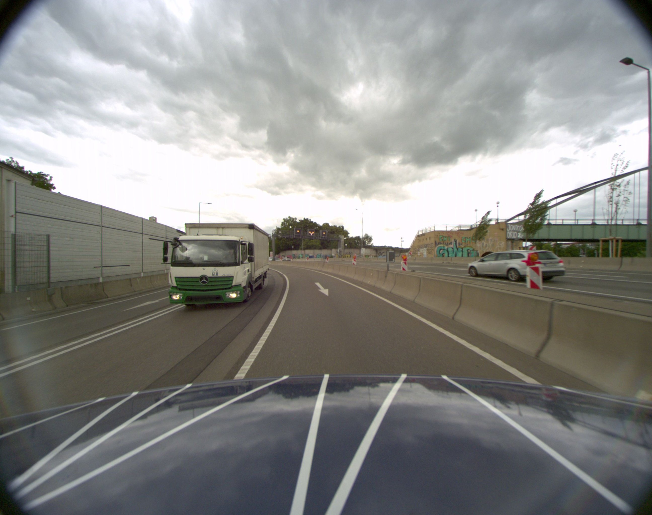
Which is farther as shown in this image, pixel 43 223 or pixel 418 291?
pixel 43 223

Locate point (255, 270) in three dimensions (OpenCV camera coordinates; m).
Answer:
(-2.93, 0.42, 9.34)

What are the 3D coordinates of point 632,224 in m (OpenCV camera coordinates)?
(41.99, -4.90, 31.52)

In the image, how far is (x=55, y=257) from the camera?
33.6 ft

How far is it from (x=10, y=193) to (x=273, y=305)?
1084cm

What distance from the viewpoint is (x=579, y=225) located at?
3183 centimetres

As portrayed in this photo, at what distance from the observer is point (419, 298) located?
7.11 metres

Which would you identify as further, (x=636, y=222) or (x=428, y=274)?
(x=636, y=222)

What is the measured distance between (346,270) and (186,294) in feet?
38.7

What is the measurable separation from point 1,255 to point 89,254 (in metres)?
2.64

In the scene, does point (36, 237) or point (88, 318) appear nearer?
point (88, 318)

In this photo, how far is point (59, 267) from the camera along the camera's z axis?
34.1 feet

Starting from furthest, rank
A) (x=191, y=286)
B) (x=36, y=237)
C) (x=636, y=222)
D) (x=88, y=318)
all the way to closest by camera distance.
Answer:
(x=636, y=222) > (x=36, y=237) > (x=88, y=318) > (x=191, y=286)

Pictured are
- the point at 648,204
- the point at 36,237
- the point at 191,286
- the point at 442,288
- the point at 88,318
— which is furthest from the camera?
the point at 648,204

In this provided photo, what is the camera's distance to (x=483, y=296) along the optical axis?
4509 mm

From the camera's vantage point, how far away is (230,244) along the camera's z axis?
7.55 metres

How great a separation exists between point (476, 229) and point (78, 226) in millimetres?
39172

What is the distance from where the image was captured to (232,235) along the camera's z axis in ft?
29.5

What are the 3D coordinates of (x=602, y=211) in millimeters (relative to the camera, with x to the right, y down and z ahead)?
(18053, -3173, 15010)

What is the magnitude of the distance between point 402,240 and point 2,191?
49.4 meters

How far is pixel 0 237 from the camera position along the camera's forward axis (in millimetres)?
9817

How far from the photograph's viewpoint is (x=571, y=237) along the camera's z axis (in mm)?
31960

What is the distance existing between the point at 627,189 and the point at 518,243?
19193 millimetres
